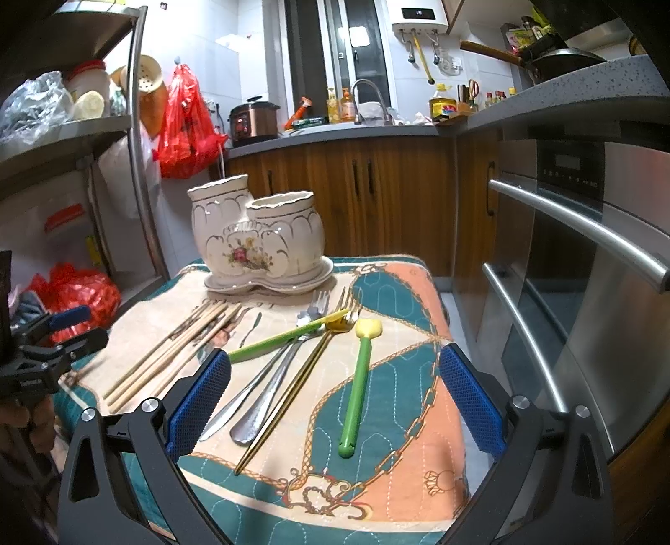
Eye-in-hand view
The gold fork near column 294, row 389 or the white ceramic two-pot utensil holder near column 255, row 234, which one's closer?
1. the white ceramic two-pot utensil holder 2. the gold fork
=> 2
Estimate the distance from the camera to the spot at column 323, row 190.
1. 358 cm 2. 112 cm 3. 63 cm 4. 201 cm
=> 2
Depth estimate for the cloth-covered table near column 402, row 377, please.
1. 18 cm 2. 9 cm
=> 1
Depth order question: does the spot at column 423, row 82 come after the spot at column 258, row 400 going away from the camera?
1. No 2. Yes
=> 2
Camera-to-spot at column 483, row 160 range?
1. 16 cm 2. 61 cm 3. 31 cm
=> 2
